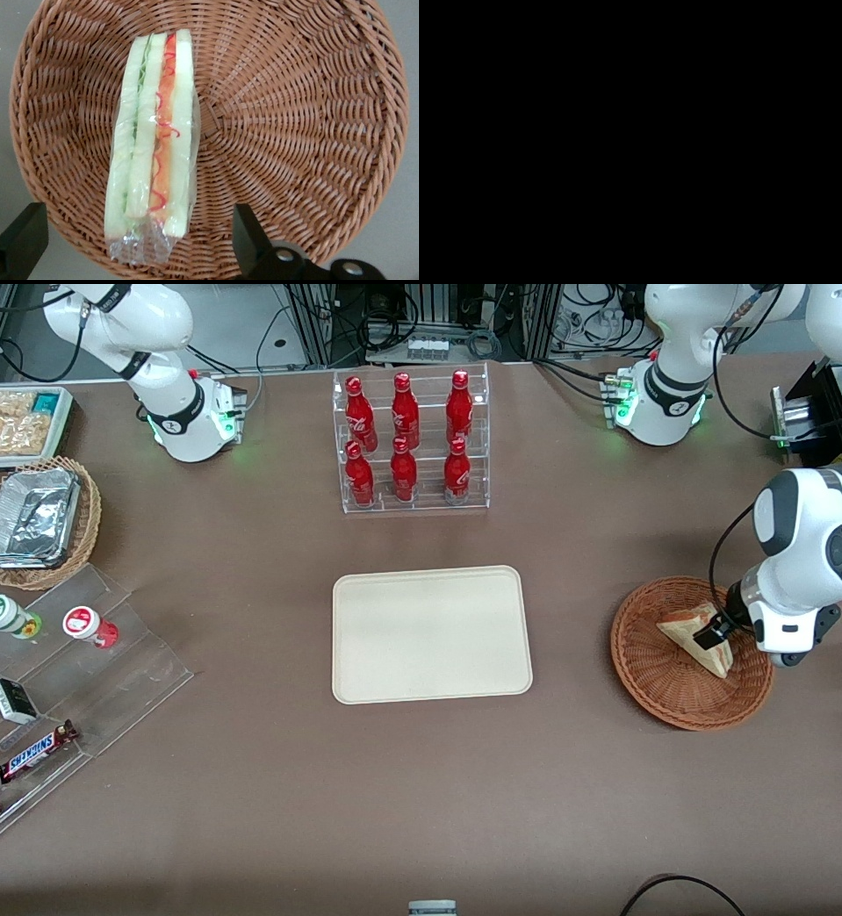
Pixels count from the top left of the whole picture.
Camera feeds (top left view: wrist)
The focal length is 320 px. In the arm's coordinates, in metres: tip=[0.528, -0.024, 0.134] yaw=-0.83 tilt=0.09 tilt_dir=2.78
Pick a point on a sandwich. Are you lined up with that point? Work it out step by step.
Sandwich: at (151, 149)
Going straight down, the gripper lands at: (147, 193)
Offset right in the image: about 0.001 m
Offset up in the image: about 0.019 m
Image right, in the arm's axes = (cos(yaw), sin(yaw)) = (cos(-0.83), sin(-0.83)) = (0.675, -0.738)
Image up, in the arm's axes = (-sin(yaw), cos(yaw)) = (0.738, 0.675)
Move = offset right * image right + offset up * image up = 0.001 * (0.675, -0.738) + 0.019 * (0.738, 0.675) = (0.015, 0.012) m
New position = tip + move = (0.528, -0.024) + (0.015, 0.012) = (0.543, -0.012) m
Distance to move = sqrt(0.015^2 + 0.012^2) = 0.019 m
Lined up (within 0.02 m)? 0.019 < 0.02, so yes
